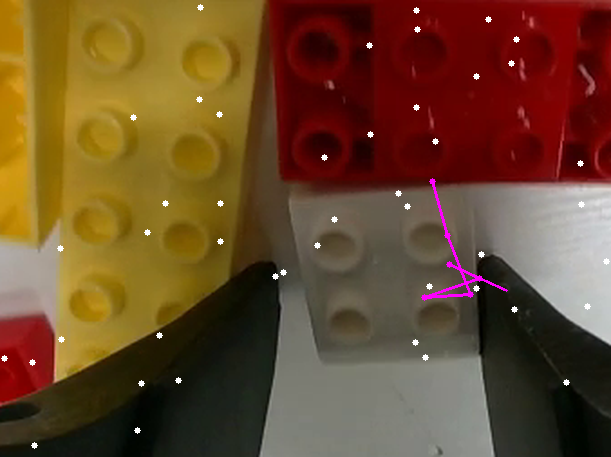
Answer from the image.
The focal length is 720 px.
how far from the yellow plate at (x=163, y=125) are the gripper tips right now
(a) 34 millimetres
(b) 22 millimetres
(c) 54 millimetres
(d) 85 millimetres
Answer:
(c) 54 millimetres
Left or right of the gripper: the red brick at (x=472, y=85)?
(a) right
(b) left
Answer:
(a) right
